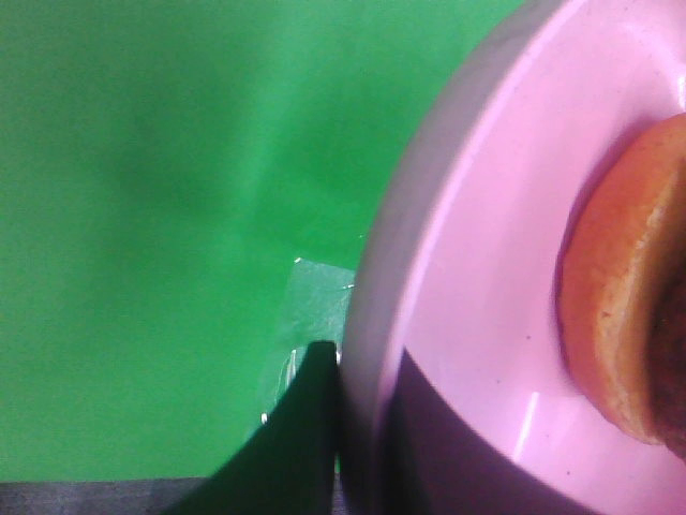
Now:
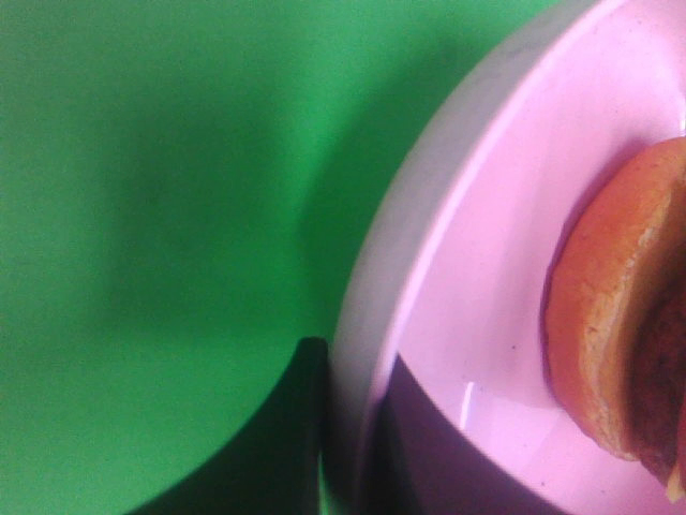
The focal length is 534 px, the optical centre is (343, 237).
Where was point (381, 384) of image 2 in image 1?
moved
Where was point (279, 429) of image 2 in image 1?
on the gripper
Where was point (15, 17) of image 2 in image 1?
out of view
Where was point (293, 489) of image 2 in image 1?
on the gripper
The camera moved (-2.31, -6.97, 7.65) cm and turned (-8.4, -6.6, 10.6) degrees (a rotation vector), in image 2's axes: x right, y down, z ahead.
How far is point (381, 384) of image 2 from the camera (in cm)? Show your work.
Match in image 1: it moved, so can't triangulate
Estimated depth ~ 8.5 cm
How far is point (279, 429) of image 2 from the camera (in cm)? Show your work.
Match in image 1: it moves with the camera, so can't triangulate
Estimated depth ~ 8.1 cm
